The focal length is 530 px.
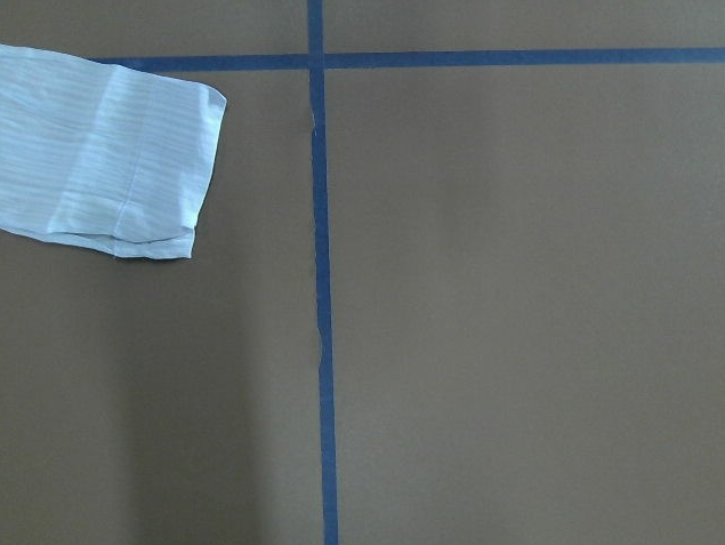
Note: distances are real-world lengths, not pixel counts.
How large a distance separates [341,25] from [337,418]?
0.869 ft

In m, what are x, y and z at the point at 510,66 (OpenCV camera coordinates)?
(0.101, -0.140, 0.357)

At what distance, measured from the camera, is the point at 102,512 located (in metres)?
0.36

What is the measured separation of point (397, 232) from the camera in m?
0.36

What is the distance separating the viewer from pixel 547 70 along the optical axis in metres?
0.36

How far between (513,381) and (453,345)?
0.159ft

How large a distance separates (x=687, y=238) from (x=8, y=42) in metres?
0.48

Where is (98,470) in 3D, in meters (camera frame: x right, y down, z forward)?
(-0.178, 0.133, 0.356)

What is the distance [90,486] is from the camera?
0.35 m

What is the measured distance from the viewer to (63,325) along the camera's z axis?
0.35 meters

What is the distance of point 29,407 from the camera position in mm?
352

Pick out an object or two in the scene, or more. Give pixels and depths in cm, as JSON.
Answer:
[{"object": "sleeve cuff", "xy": [106, 158], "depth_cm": 34.7}]

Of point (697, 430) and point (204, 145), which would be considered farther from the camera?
point (697, 430)

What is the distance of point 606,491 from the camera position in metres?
0.37

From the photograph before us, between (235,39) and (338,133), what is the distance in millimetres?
91

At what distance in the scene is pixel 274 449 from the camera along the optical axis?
36.1cm
